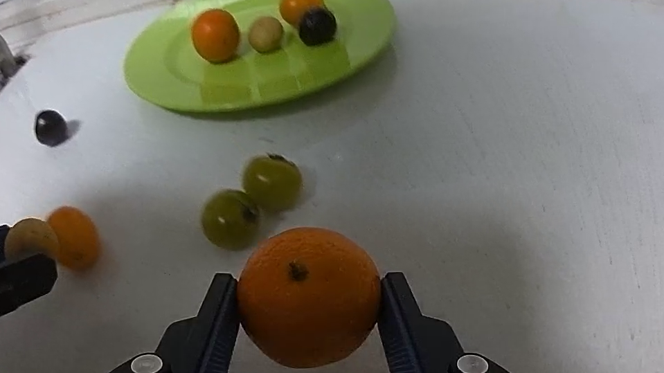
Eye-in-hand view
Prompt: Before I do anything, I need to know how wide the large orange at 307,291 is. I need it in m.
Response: That'd be about 0.037 m.

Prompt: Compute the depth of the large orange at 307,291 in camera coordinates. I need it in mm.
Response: 102 mm from the camera.

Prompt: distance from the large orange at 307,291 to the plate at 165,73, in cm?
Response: approx 25.5 cm

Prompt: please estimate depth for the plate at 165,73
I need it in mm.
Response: Maybe 308 mm.

